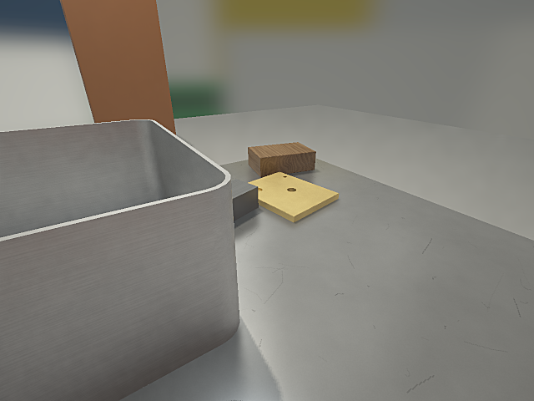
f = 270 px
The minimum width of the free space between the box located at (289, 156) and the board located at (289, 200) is 0.2 inches.
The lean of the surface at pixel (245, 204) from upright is 0 degrees.
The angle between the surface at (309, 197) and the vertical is 90 degrees.
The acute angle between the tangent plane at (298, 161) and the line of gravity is 0 degrees.
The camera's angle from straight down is 63 degrees.
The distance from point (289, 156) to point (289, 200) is 5.2 inches.
